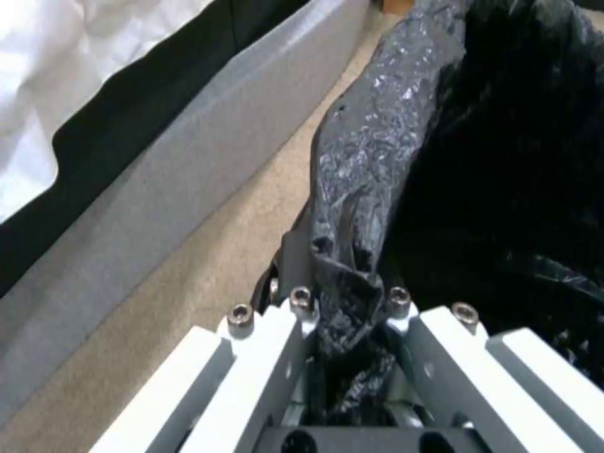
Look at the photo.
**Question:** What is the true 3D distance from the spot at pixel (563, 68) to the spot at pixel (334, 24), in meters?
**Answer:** Around 0.592 m.

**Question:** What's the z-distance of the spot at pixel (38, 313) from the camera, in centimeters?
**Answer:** It's roughly 37.4 cm from the lens.

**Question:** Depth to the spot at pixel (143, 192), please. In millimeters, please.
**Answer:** The depth is 432 mm.

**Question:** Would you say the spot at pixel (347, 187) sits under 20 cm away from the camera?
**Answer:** yes

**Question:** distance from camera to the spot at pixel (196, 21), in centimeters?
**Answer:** Close to 40.1 cm.

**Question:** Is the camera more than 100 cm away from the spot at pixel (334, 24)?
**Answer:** no

